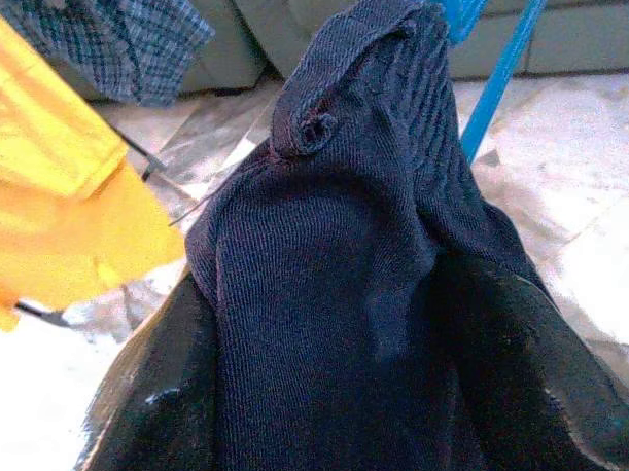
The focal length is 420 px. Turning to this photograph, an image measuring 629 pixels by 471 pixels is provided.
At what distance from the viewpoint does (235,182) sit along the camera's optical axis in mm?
78

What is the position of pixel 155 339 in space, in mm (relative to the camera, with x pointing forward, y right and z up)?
(66, -25, -17)

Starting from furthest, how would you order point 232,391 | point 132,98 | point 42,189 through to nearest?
point 132,98
point 42,189
point 232,391

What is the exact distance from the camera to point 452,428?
9.2cm

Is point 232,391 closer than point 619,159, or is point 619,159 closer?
point 232,391

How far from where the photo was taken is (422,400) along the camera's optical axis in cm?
9.1

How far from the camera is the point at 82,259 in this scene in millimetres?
709

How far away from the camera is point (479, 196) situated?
4.16 inches

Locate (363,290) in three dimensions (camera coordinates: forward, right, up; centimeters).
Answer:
(8.7, 1.0, -1.2)

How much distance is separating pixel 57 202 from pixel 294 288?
667mm

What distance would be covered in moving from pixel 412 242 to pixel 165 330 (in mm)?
51

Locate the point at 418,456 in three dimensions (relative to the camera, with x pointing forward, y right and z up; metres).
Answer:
(0.089, 0.023, -0.048)

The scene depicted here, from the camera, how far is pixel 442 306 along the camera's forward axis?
89 mm

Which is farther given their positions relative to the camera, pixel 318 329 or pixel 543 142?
pixel 543 142

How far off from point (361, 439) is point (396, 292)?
0.102 ft

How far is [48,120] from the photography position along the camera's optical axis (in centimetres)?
56.0

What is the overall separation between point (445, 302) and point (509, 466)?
0.107ft

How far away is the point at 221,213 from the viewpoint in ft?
0.255

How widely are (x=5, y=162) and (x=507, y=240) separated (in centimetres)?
67.0

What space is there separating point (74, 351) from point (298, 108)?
1.175 m

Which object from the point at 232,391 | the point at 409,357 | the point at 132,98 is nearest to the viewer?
the point at 232,391

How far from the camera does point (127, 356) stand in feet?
0.214
